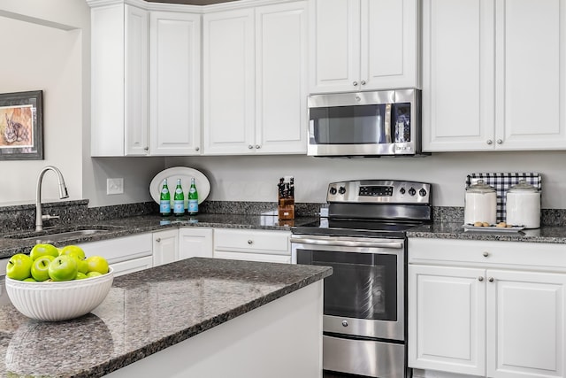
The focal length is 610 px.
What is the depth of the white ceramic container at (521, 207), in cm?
333.0
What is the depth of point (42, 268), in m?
1.378
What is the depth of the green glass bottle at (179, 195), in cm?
429.9
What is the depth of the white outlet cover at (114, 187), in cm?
418.0
